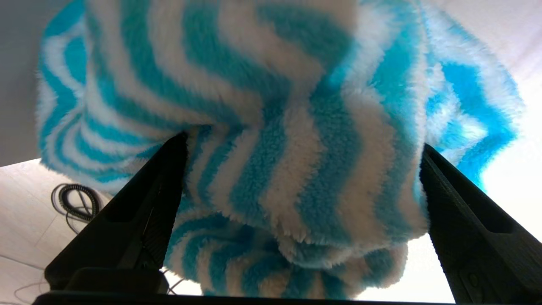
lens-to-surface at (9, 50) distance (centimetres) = 10.8
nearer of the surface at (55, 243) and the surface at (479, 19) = surface at (479, 19)
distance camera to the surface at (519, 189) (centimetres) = 16.2
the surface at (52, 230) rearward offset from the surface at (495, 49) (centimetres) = 98.8
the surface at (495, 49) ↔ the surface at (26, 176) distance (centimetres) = 143.8
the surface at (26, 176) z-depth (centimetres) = 106.8
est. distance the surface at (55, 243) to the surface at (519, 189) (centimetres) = 150.6
